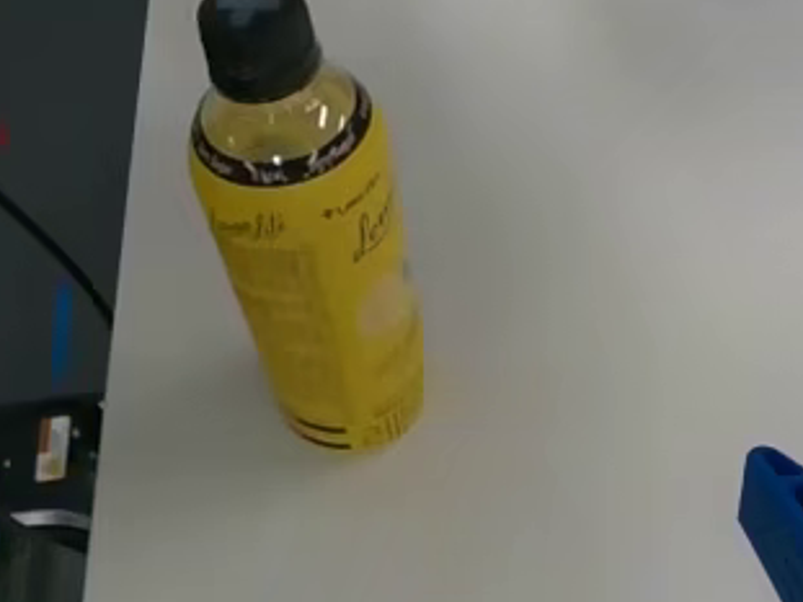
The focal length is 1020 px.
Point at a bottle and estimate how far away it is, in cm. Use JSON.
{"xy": [293, 176], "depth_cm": 28.8}
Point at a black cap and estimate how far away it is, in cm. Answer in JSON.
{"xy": [251, 40], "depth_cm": 26.8}
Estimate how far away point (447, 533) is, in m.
0.377
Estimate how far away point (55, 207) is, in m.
1.499
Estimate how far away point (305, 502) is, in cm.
39.0
